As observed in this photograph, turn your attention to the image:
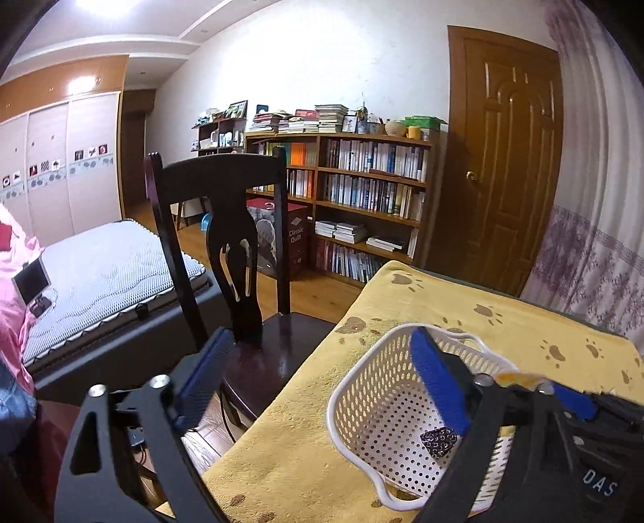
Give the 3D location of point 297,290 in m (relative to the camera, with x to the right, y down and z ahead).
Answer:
(-0.154, 0.188, 1.753)

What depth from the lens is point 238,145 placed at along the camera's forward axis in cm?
225.3

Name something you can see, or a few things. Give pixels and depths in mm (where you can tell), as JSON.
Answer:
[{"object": "bed", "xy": [100, 269]}, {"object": "small dark patterned wrapper", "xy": [438, 440], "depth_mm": 168}, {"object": "dark wooden chair", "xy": [226, 241], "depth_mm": 584}]

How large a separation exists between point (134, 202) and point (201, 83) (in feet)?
8.601

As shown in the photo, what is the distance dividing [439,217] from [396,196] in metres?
0.347

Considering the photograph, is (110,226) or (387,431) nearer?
(387,431)

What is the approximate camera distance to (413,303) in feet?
1.191

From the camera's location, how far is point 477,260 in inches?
57.91

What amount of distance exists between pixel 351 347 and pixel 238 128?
2727mm

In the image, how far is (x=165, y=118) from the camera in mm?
3196

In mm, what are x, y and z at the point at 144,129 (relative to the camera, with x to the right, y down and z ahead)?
(-3600, -2757, 3578)

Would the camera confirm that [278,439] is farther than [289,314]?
No

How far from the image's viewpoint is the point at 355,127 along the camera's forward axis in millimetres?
1477

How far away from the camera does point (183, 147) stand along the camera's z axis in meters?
2.992

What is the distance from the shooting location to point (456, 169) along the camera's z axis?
1356mm

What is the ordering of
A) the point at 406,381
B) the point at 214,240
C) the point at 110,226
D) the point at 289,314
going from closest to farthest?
the point at 406,381 < the point at 214,240 < the point at 289,314 < the point at 110,226

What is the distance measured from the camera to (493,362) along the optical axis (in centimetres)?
18.6

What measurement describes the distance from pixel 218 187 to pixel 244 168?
0.094 meters
